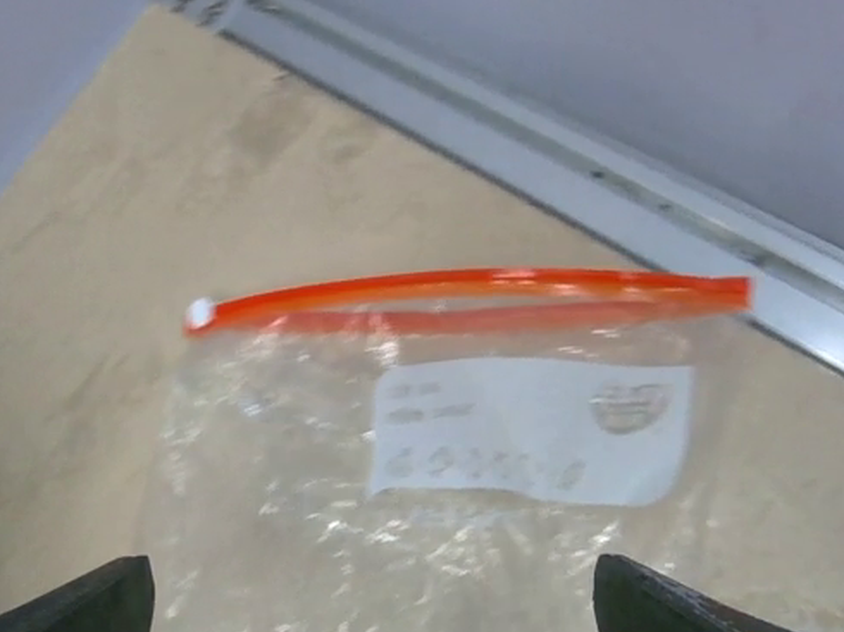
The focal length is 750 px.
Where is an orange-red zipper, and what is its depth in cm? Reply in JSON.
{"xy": [624, 297], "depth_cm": 27.7}
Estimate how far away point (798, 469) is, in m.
0.28
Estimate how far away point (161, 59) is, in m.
0.46
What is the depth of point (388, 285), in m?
0.32
